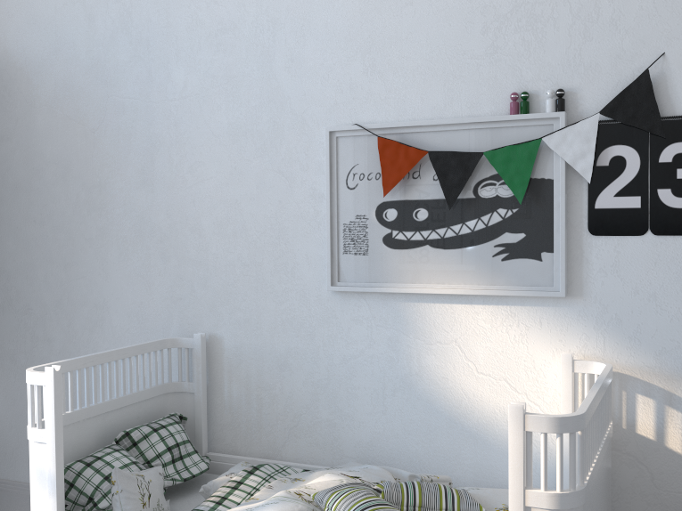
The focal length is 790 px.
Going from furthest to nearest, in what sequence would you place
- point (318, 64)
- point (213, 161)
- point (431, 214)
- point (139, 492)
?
1. point (213, 161)
2. point (318, 64)
3. point (431, 214)
4. point (139, 492)

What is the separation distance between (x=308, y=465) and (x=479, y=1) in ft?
4.78

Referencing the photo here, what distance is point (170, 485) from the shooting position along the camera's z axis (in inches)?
89.1

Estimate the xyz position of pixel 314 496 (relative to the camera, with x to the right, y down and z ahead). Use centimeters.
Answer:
(-6, 59, 193)

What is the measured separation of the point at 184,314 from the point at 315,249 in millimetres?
533

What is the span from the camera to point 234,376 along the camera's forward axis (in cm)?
256

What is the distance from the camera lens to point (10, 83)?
2914 mm

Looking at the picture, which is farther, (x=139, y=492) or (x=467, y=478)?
(x=467, y=478)

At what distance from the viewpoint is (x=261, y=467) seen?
2.23 metres

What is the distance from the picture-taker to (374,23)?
232 cm

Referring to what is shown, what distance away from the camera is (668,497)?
203 centimetres

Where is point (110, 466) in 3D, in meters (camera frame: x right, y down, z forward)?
(-0.62, 0.56, 2.13)

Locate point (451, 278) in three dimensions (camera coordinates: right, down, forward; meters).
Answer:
(0.31, 0.06, 2.22)

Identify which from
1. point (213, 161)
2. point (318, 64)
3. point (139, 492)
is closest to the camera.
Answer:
point (139, 492)

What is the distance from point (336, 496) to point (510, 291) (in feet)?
2.37

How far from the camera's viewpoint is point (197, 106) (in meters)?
2.58

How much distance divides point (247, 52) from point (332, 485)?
135cm

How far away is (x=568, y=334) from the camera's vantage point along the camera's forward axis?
212 cm

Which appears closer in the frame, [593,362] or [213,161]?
[593,362]

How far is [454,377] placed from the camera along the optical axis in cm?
226

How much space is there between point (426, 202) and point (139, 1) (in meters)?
1.23

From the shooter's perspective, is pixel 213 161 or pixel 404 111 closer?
pixel 404 111

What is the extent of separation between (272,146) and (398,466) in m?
1.05
